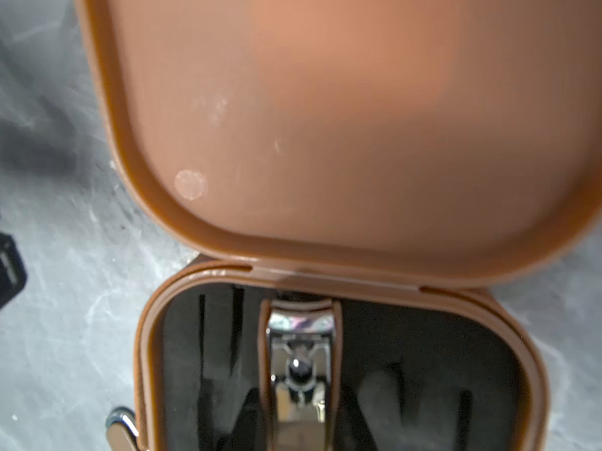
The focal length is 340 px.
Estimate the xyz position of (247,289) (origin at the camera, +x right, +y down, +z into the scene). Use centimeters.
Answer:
(-1.5, 1.7, 9.6)

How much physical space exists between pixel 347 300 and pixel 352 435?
0.029 m

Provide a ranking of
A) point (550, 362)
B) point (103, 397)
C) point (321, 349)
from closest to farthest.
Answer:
point (321, 349)
point (550, 362)
point (103, 397)

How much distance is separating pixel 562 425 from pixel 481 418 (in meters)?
0.034

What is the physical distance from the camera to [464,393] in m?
0.096

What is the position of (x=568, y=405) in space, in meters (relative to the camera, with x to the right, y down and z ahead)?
(0.079, 0.050, 0.108)

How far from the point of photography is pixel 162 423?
0.109 meters

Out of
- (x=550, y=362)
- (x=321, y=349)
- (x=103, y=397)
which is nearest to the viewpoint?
(x=321, y=349)

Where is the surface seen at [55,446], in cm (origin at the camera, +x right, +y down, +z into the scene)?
(-10.1, 8.5, 13.7)

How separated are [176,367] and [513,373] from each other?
0.095m

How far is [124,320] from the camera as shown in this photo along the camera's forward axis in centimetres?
11.9

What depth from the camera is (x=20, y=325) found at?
12.4 centimetres

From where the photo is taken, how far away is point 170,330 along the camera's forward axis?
10.2 cm

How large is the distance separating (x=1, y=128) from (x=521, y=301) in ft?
0.552

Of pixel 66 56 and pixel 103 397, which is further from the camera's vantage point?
pixel 103 397

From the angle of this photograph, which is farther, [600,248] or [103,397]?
[103,397]

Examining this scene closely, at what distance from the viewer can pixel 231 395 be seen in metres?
0.102

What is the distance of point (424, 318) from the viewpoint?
0.306 ft

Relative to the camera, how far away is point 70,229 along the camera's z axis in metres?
0.112

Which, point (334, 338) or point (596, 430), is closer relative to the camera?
point (334, 338)

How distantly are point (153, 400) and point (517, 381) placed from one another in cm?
10.5

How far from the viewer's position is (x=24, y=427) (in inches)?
5.38

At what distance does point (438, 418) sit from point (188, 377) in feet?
0.237
